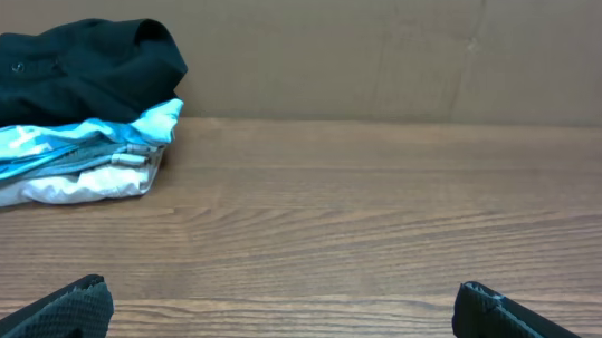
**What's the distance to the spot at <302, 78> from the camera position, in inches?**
23.6 in.

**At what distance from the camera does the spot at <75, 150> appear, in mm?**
369 mm.

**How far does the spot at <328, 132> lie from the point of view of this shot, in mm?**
590 mm.

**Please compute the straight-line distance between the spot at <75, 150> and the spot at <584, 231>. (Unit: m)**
0.556 m.

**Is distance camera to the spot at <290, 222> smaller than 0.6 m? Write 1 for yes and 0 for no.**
1

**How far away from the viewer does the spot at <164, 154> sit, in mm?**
489 mm.

